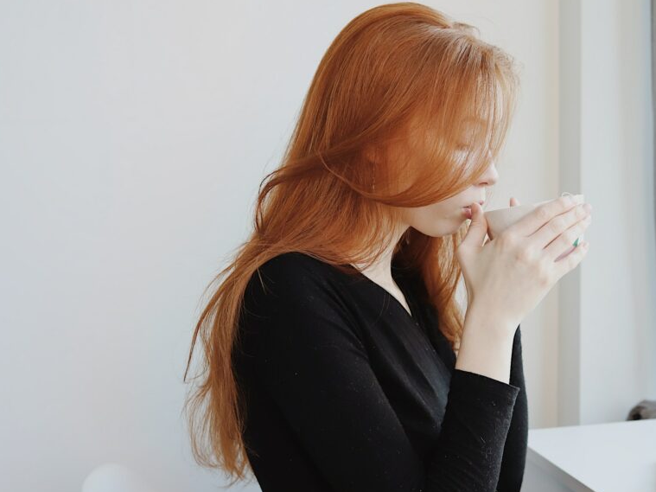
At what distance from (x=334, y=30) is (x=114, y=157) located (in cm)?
47

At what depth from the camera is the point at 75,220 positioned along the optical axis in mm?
1681

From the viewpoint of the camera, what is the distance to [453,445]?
0.97m

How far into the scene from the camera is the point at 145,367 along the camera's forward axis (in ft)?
5.65

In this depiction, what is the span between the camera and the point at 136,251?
170 centimetres

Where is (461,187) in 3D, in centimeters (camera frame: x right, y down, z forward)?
(15, -7, 105)

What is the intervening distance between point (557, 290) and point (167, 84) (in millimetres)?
880

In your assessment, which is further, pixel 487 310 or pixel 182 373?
pixel 182 373

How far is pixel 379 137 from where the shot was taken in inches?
40.7

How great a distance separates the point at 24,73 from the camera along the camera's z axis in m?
1.65

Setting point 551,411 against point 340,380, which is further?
point 551,411

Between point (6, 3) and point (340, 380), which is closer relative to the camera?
point (340, 380)

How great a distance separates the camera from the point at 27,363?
168cm

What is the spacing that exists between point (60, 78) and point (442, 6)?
0.72 metres

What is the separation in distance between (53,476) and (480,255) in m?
1.00

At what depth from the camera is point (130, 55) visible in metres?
1.68

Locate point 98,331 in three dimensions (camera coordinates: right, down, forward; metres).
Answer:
(-0.41, 0.15, 1.70)

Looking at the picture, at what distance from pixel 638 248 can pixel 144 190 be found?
964 mm

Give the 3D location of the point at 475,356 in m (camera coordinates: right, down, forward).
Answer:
(0.16, 0.12, 1.00)

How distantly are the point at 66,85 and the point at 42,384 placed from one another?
530mm

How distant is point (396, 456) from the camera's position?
0.95 metres
